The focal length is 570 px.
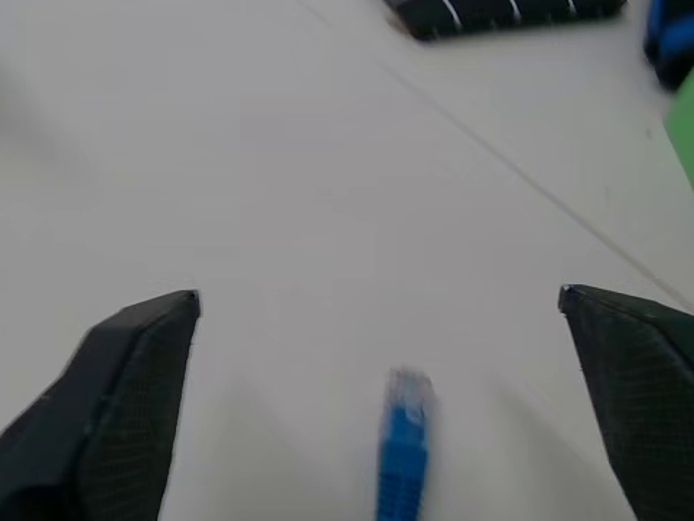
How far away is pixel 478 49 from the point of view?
27.8cm

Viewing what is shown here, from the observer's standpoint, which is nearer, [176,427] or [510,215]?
[176,427]

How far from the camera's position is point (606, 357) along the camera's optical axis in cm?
8.9

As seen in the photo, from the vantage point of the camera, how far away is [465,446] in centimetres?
14.5

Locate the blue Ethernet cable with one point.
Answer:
(400,465)

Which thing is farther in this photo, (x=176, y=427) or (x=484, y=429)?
(x=484, y=429)

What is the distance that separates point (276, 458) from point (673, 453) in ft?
0.280

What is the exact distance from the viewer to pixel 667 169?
23.8cm

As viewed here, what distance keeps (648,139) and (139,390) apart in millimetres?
247

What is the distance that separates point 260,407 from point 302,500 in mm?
23

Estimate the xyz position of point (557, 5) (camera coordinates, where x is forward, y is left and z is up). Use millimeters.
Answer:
(296, -109, 132)

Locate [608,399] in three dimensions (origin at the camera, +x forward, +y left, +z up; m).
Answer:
(0.089, -0.040, -0.021)

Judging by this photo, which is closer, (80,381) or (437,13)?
(80,381)

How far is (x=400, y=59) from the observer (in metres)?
0.264

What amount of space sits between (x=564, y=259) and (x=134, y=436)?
16.7 cm

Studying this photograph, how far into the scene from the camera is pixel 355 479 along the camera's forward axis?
136 millimetres

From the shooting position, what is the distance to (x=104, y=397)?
63 mm

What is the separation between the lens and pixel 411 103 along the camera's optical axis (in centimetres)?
24.4
